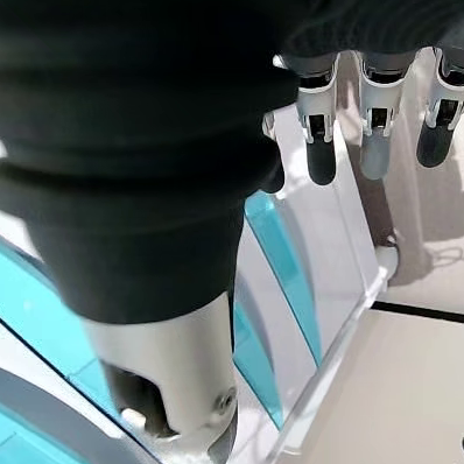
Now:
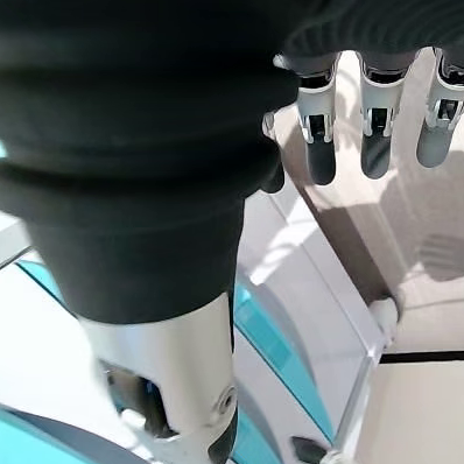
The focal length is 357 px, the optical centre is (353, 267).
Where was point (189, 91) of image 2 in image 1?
on the gripper
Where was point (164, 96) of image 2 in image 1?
on the gripper
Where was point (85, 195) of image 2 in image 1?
on the gripper
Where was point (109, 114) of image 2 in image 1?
on the gripper
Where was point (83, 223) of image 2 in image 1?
on the gripper
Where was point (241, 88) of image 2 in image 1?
on the gripper
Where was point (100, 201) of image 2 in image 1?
on the gripper
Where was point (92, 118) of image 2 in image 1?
on the gripper
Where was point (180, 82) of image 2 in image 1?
on the gripper
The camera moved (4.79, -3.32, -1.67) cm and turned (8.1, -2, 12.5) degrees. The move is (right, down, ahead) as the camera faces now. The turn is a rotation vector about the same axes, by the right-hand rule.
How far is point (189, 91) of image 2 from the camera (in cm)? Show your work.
Same point in image 1: it moves with the camera, so can't triangulate
Depth: about 4.9 cm
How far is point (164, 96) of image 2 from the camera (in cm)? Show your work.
Same point in image 1: it moves with the camera, so can't triangulate
Depth: about 4.7 cm
